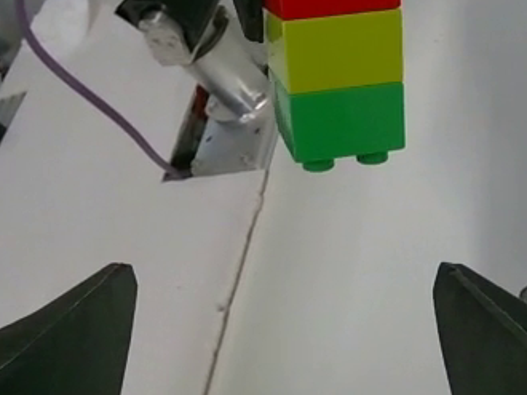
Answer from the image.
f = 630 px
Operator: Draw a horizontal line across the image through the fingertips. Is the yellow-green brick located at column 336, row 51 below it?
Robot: nope
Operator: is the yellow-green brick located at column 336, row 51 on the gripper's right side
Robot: yep
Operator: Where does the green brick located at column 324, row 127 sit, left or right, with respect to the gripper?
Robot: right
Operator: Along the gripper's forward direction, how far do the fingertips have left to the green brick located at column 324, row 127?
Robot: 4.3 centimetres
